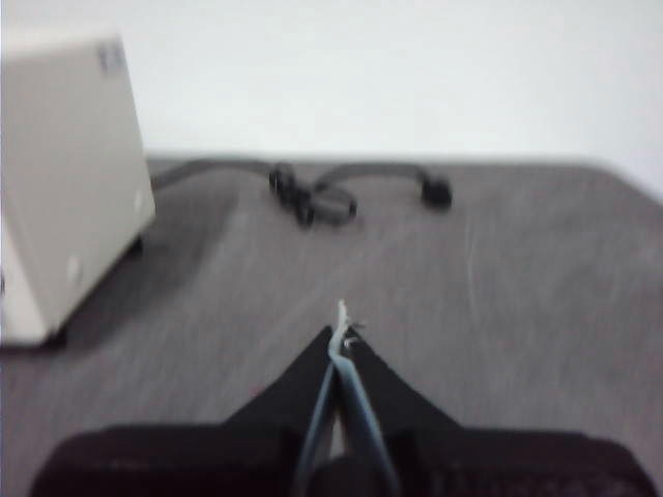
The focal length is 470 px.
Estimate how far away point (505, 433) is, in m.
0.058
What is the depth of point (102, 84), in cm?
35.9
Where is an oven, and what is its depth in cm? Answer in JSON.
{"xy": [62, 176], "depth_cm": 30.7}
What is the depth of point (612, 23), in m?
0.643
